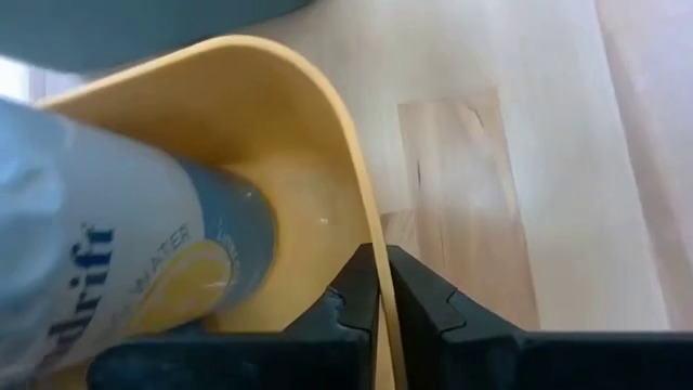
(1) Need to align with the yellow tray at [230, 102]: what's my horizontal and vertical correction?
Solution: Left by 0.050 meters and up by 0.046 meters.
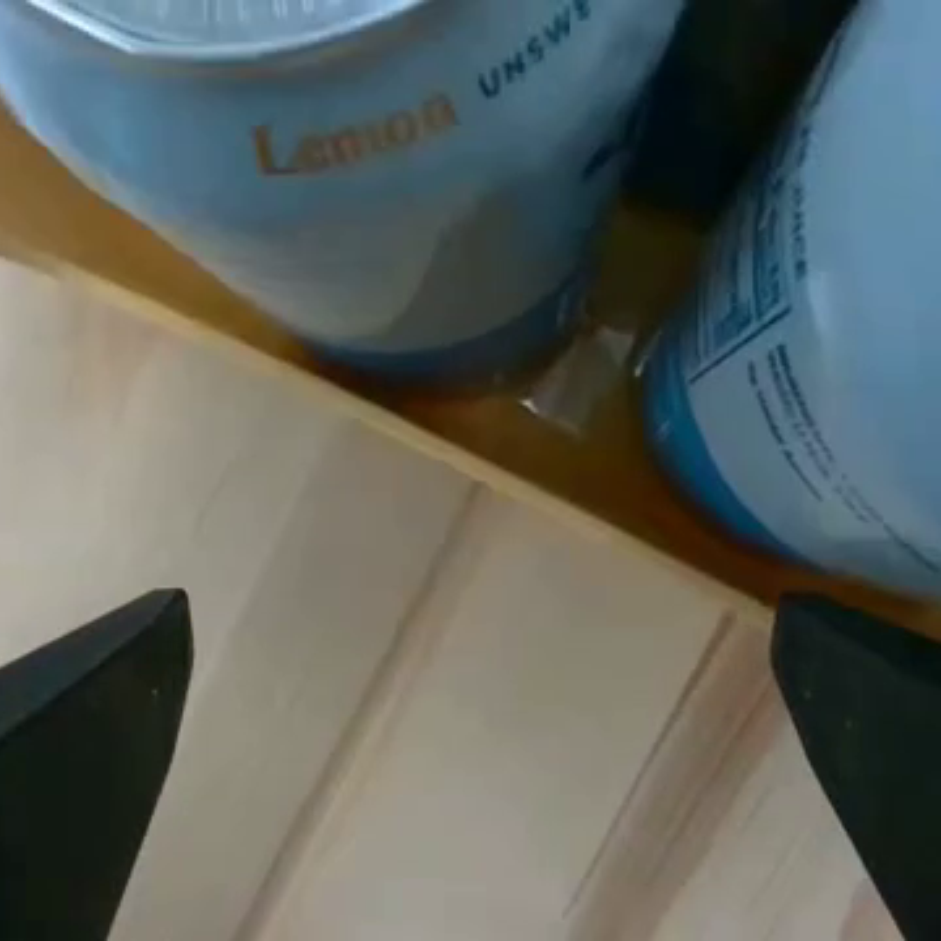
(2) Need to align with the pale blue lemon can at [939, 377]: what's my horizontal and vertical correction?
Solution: Right by 0.030 meters and up by 0.041 meters.
